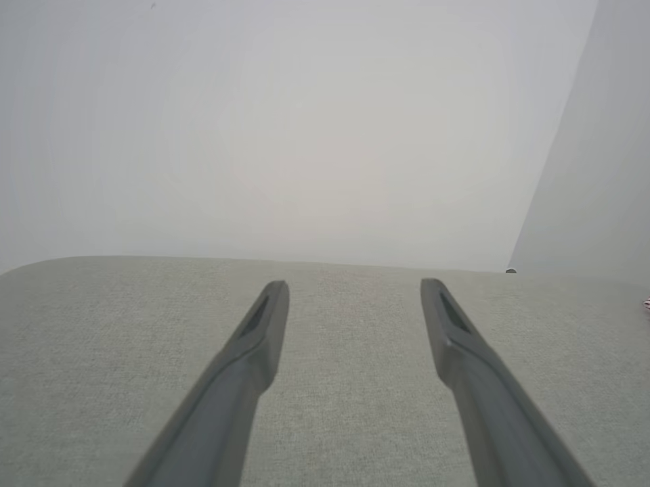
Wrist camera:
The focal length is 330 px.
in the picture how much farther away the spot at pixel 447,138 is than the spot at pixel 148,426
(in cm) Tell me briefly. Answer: About 40.5 centimetres.
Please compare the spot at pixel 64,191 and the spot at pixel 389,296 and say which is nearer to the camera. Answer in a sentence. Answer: The spot at pixel 389,296 is nearer.
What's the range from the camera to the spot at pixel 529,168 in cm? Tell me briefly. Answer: Around 68.4 centimetres.
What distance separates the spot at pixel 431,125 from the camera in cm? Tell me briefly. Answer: Somewhere near 63.8 centimetres.
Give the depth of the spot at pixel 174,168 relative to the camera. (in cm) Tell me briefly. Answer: Looks like 64.9 centimetres.
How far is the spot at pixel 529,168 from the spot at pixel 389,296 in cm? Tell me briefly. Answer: 50.7 centimetres or so.
